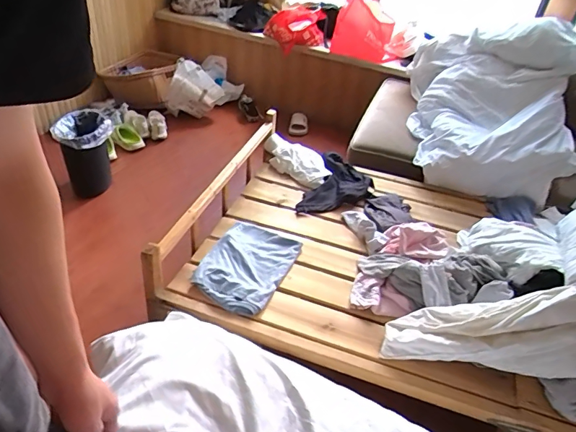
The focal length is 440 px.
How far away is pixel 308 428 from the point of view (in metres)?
0.749

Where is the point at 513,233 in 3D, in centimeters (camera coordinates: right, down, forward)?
(75.8, 5.9, 147.8)

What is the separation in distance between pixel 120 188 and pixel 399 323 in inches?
64.82

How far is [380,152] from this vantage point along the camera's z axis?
2112 millimetres

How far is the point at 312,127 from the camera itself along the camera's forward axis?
9.356 ft

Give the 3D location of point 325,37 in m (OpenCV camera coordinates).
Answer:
(0.238, -1.118, 2.765)

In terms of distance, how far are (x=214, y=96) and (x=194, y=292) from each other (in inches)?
74.31

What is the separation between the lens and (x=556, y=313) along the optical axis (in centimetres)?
109.4

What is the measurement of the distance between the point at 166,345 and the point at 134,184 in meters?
1.589

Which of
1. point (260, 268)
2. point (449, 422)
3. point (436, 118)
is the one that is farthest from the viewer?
point (436, 118)

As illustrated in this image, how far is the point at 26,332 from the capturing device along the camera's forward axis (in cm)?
44.7

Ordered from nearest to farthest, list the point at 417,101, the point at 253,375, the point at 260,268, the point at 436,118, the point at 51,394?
the point at 51,394
the point at 253,375
the point at 260,268
the point at 436,118
the point at 417,101

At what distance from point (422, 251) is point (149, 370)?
0.925 m

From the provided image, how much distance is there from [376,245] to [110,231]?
1311 millimetres

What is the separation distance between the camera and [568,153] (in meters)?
2.185

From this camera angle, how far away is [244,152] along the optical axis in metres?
1.730

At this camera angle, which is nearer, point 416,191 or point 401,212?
point 401,212

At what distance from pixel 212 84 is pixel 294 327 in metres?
2.035

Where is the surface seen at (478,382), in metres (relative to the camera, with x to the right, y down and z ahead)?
(0.489, 0.426, 1.126)

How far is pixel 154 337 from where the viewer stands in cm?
89.9

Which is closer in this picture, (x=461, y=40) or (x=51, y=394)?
(x=51, y=394)

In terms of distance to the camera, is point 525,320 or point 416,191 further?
point 416,191

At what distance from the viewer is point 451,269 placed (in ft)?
4.335
